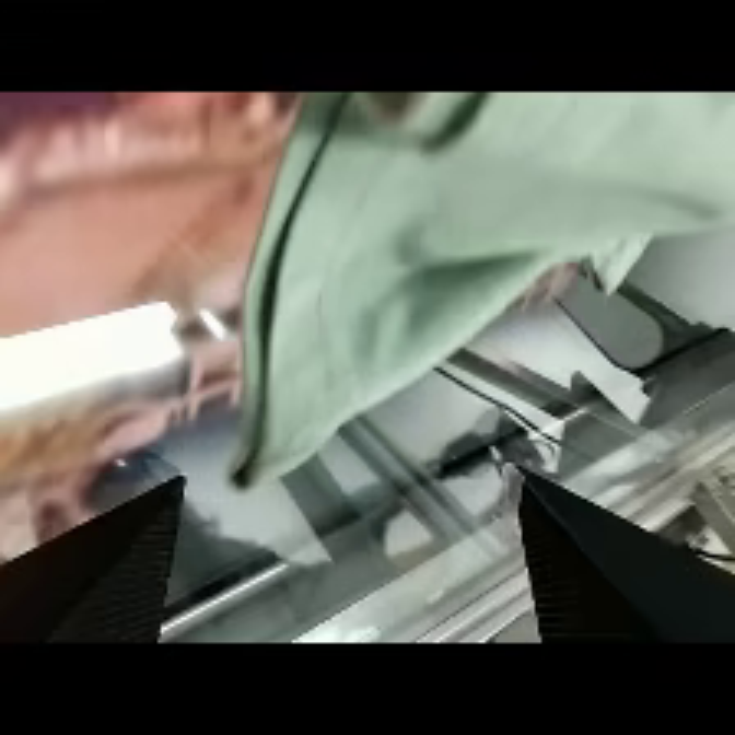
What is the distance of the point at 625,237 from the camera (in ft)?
0.988

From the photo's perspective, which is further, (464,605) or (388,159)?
(464,605)

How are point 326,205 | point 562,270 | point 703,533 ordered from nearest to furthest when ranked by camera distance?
point 326,205
point 562,270
point 703,533

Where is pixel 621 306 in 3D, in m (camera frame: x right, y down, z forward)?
(0.121, -0.032, 0.340)

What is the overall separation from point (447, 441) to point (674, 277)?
0.131 metres

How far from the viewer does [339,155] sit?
0.191m

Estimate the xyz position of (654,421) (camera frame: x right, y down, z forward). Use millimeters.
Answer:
(170, 23, 429)

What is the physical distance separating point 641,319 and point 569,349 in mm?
50

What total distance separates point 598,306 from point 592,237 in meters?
0.049

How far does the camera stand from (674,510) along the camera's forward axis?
0.525 metres

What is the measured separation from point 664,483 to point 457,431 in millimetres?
262

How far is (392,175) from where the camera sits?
0.673ft

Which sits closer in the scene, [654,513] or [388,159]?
[388,159]

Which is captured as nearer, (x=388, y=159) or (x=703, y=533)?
(x=388, y=159)

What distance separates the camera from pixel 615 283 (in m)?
0.321

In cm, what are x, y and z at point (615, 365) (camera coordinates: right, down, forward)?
(13.0, -0.7, 37.6)

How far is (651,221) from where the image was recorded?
0.306 metres

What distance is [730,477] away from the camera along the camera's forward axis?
0.544 metres

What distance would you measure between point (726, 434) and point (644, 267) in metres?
0.294

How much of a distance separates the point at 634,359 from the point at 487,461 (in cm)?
9.6

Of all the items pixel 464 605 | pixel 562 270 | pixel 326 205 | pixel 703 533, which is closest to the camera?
pixel 326 205

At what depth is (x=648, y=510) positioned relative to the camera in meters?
0.518

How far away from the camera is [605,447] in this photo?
41.3 cm
